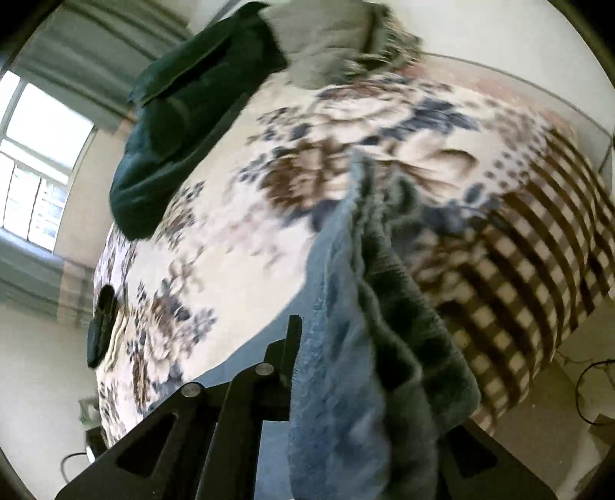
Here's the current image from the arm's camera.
Query: From where this photo was taken, how far away is the point at (158, 89) (centimeters)?
Result: It's 41.9 centimeters away.
Query: how far the point at (489, 117) from the point at (207, 277)
(Unit: centimeters)
Result: Around 46.7 centimeters, point to point.
Query: Which is the far one, the point at (489, 117) or the point at (207, 277)?
Result: The point at (207, 277), I'd say.
Query: Out of the point at (101, 231) and the point at (193, 282), which one is the farther away?
Result: The point at (101, 231) is further away.
Query: Guess how far the point at (298, 85) is from the lens. (Unit: centimeters)
Result: Estimated at 42.6 centimeters.
Query: From the viewpoint of this shot, is the point at (331, 84) under 70 centimeters away? Answer yes or no.
Result: yes
Query: Determine the distance from the point at (331, 84) to the point at (101, 231). (Unit: centimeters)
Result: approx 195.4 centimeters
